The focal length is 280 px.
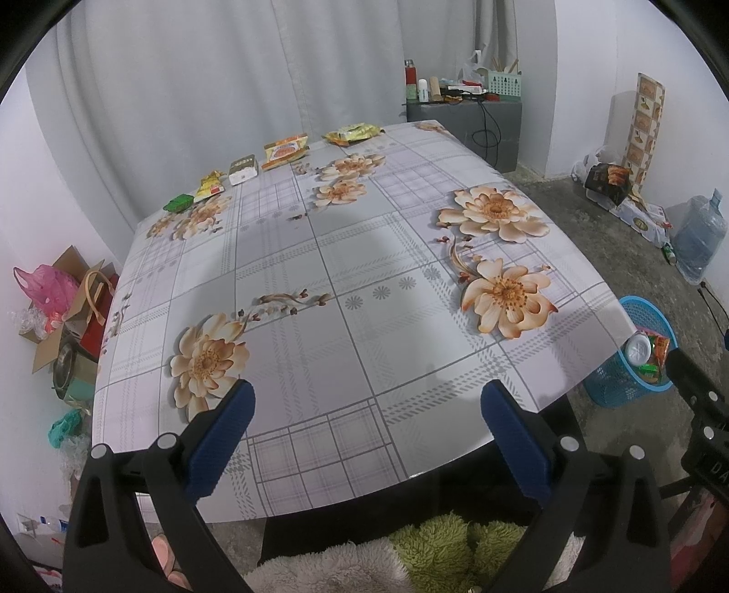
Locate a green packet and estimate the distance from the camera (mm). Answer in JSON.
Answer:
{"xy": [179, 203], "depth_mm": 452}

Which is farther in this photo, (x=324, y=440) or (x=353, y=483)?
(x=324, y=440)

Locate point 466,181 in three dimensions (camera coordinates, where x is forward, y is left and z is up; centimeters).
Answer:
(33.2, -13.9, 16.9)

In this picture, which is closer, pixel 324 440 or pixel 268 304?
pixel 324 440

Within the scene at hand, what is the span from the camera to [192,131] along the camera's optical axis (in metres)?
0.756

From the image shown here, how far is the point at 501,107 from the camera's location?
0.900m

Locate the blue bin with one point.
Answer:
(638, 360)

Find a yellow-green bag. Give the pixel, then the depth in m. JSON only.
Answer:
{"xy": [352, 133], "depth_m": 0.457}

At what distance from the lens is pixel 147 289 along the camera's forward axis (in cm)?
31.7

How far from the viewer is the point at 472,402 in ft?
0.558

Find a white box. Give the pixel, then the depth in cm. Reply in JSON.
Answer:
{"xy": [243, 169], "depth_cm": 44.6}

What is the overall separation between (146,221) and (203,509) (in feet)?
2.067

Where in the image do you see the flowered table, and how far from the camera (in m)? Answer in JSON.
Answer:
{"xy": [346, 283], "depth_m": 0.254}

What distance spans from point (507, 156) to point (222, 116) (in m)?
1.292

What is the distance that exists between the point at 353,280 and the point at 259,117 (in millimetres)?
975

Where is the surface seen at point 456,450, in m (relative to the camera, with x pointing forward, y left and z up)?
(0.153, -0.058, -0.091)

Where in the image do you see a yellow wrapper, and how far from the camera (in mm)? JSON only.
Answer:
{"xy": [211, 185], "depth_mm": 448}

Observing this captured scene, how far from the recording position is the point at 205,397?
0.664 feet

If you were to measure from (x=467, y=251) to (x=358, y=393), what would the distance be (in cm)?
16.8

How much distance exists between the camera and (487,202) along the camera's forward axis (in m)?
0.296

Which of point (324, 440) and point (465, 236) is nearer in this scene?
point (324, 440)

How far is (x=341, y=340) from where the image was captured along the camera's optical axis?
0.713ft

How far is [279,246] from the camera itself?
0.307 meters
